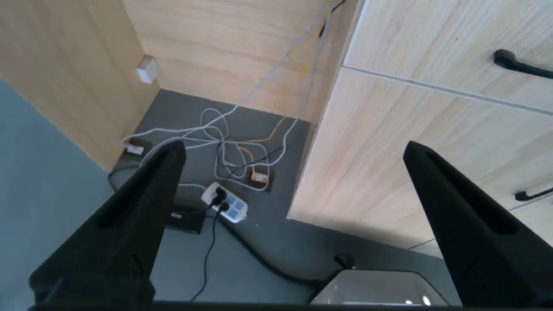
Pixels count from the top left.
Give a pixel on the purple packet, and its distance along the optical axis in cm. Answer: I can't find the purple packet in this picture.
Which is at less depth: the surface at (217, 178) or the surface at (41, 39)? Tell me briefly. Answer: The closer one is the surface at (41, 39).
